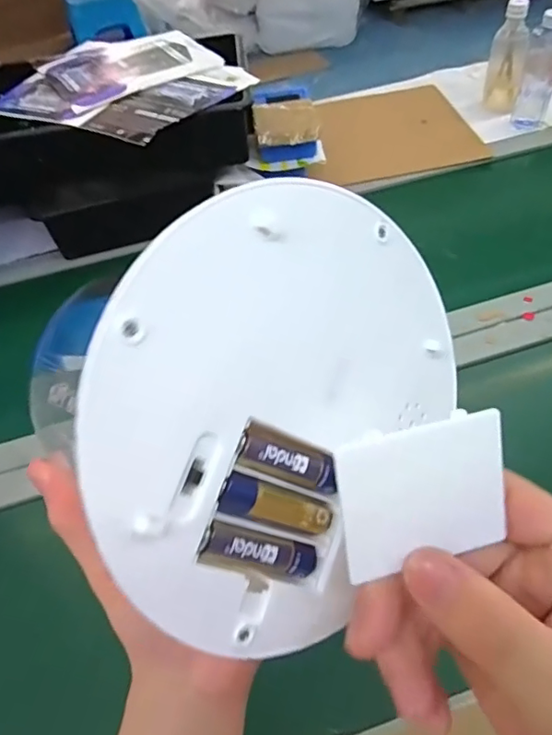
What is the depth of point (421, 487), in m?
0.170
